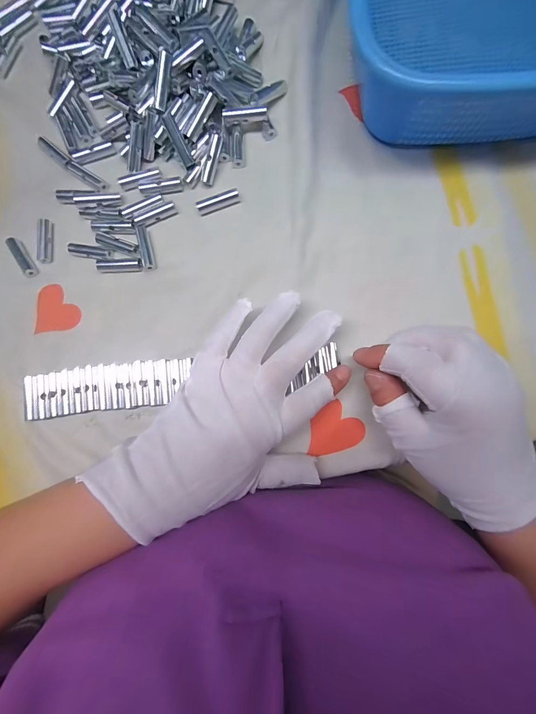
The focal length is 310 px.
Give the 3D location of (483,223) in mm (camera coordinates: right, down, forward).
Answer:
(163, -101, 238)

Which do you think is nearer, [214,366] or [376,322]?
[214,366]

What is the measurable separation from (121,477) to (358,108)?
0.317m

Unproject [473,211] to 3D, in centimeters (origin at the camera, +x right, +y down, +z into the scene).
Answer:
(15.6, -11.0, 23.8)

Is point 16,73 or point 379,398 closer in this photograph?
point 379,398

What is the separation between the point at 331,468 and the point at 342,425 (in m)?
0.033

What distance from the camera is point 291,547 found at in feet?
0.635

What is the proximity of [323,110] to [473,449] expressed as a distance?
10.58 inches

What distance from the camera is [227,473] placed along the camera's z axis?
190 mm

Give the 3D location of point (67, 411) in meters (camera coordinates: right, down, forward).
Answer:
(-0.158, 0.043, 0.248)

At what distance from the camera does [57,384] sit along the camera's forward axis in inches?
9.71

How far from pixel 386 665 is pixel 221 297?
0.778 feet

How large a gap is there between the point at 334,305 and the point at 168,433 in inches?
5.93

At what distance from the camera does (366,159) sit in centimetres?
24.6

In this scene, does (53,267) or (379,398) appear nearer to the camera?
(379,398)

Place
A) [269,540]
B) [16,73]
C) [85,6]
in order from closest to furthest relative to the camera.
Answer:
[269,540]
[85,6]
[16,73]

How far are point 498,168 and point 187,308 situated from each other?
262 mm

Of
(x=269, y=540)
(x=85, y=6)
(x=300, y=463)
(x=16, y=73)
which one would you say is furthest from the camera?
(x=16, y=73)

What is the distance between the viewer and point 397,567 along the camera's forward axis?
0.184m

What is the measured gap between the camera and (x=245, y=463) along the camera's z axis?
0.193 m

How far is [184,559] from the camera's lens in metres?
0.181

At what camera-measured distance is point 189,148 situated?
251mm

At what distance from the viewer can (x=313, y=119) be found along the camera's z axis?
0.811 ft
